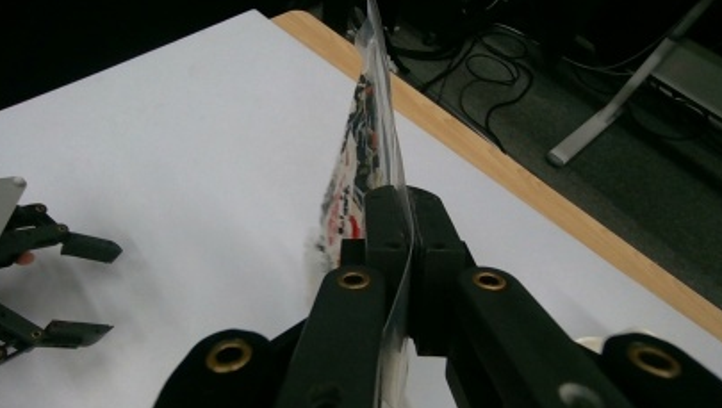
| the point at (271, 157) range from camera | 441 mm |
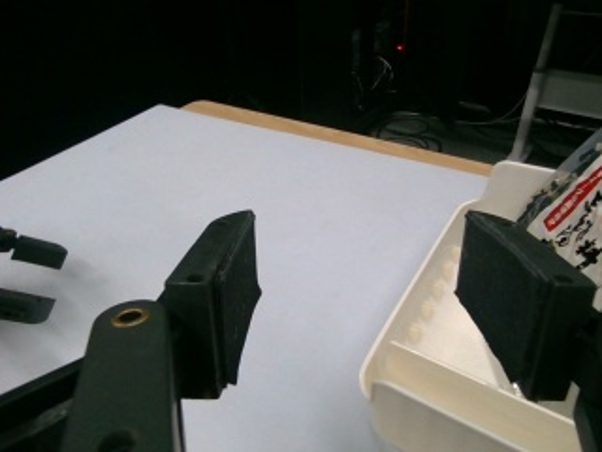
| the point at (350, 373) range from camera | 304 mm |
